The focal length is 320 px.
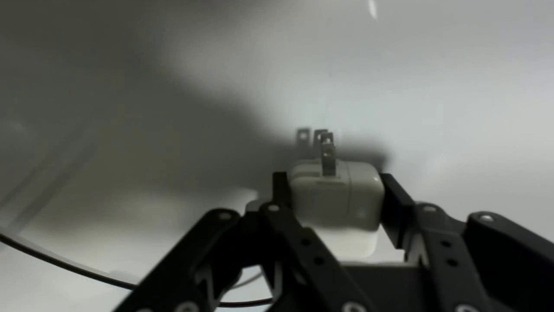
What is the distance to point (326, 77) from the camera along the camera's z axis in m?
0.149

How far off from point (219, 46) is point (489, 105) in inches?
5.16

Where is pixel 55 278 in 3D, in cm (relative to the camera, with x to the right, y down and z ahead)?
(-17.8, 9.7, 25.5)

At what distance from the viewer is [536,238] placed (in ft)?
0.351

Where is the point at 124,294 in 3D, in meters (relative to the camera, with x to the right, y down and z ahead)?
(-0.127, 0.114, 0.263)

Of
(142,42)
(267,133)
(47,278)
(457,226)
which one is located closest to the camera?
(457,226)

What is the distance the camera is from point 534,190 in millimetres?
181

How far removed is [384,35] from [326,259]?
9.9 cm

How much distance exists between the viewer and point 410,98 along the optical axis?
0.153 m

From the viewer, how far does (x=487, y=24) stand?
0.132m

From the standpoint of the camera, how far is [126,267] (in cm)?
24.3

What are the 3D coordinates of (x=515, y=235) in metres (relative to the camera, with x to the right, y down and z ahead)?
(0.081, 0.026, 0.108)

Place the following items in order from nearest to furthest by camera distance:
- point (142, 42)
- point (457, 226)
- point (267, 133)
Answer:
point (457, 226) → point (142, 42) → point (267, 133)

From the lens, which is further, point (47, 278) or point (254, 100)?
point (47, 278)

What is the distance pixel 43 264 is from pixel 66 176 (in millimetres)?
105

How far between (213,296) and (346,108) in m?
0.104

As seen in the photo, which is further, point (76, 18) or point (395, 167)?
point (395, 167)

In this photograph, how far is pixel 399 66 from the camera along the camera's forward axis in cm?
14.4

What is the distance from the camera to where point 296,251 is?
9.2cm

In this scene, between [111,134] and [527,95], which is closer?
[527,95]

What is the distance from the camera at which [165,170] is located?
0.608 ft

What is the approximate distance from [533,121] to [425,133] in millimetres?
51

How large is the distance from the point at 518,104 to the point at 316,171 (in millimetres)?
101
